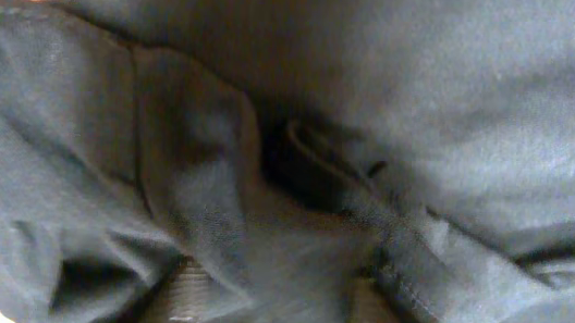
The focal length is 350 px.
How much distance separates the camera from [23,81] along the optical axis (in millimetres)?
112

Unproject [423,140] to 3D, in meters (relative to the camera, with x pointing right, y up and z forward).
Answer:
(0.045, 0.007, 0.120)

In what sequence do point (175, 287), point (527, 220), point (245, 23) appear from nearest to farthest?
point (175, 287)
point (245, 23)
point (527, 220)

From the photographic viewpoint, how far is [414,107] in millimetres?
115

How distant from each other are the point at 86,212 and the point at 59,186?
0.014 m

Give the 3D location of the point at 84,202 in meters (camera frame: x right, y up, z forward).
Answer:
(-0.076, -0.015, 0.129)

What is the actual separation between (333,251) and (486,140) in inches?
2.44

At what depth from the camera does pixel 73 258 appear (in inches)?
6.32

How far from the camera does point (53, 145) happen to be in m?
0.121

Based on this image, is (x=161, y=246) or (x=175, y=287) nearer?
(x=175, y=287)

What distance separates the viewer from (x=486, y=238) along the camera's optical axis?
0.142 meters

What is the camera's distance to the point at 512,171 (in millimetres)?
123

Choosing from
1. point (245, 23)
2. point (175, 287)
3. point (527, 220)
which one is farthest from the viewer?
point (527, 220)

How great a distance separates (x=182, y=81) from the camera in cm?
11.5

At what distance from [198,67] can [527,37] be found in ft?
0.325

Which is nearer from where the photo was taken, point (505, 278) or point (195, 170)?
point (195, 170)

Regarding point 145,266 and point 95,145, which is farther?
point 145,266

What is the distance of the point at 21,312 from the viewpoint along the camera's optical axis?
0.181 meters

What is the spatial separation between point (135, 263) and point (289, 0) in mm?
124

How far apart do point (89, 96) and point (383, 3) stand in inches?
3.82

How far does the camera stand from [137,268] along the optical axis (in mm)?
153

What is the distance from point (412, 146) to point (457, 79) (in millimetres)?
25

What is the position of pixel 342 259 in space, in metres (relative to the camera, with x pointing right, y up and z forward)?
(0.017, -0.031, 0.113)
